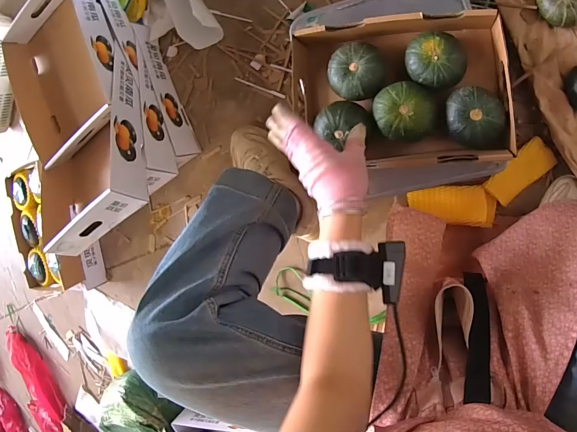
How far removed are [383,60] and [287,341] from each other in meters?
0.412

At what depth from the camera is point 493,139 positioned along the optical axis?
1.469 ft

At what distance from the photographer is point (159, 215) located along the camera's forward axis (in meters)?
0.873

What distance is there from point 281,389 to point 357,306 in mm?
130

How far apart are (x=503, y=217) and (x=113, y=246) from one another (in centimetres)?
94.5

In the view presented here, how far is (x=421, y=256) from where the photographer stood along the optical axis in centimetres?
56.8

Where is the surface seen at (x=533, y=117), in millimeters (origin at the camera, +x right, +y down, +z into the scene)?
(418, -184, 539)

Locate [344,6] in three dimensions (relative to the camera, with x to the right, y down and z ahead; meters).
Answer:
(0.075, -0.346, 0.543)

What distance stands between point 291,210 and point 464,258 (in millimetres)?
332

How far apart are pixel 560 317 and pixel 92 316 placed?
1197mm

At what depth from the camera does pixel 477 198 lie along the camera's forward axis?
582mm

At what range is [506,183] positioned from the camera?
57.4 cm

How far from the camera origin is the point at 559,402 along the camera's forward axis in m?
0.305

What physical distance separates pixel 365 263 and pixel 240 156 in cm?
39.2

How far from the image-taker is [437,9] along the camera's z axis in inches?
18.60

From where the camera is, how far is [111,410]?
3.127 feet

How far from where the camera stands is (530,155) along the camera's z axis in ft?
1.774

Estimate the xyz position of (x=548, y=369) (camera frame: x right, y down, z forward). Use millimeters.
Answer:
(281, 171, 315)
